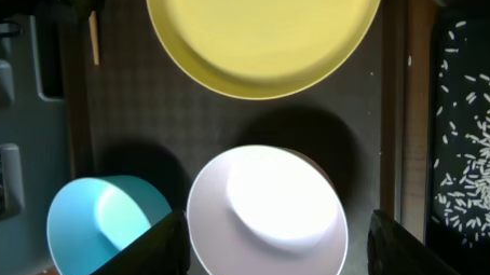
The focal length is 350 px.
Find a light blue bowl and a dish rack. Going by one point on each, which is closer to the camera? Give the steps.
Light blue bowl: at (106, 209), depth ≈ 34.2 cm
Dish rack: at (0, 161), depth ≈ 28.8 cm
Depths: 28.8 < 34.2
Answer: dish rack
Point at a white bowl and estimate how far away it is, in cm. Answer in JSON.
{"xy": [263, 207], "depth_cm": 29.2}
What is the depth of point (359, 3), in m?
0.25
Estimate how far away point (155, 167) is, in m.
0.32
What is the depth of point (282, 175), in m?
0.28
